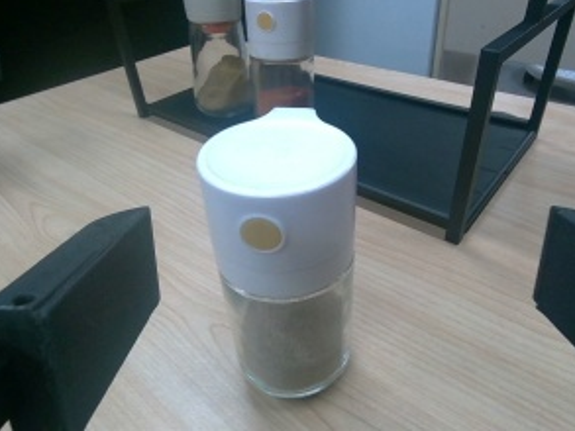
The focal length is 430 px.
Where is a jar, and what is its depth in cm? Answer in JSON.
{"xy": [283, 263], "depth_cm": 14.6}
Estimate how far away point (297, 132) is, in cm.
16.3
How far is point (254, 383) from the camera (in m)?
0.207
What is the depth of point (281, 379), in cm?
19.1
